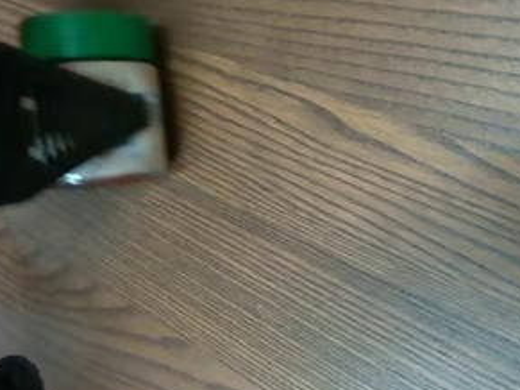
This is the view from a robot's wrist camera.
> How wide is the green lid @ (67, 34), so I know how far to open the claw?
2.4 cm
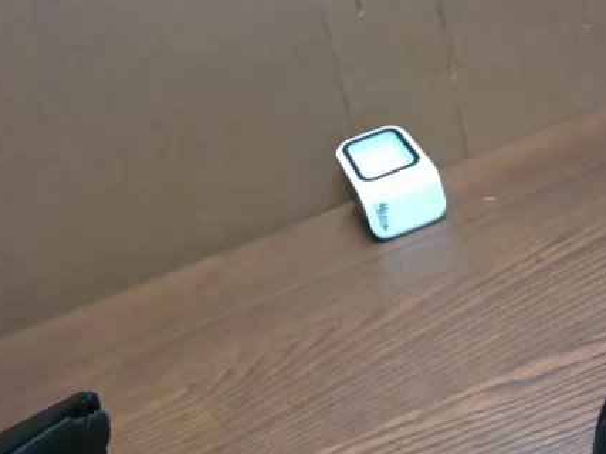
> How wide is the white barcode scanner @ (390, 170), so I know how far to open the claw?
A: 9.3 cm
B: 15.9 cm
A
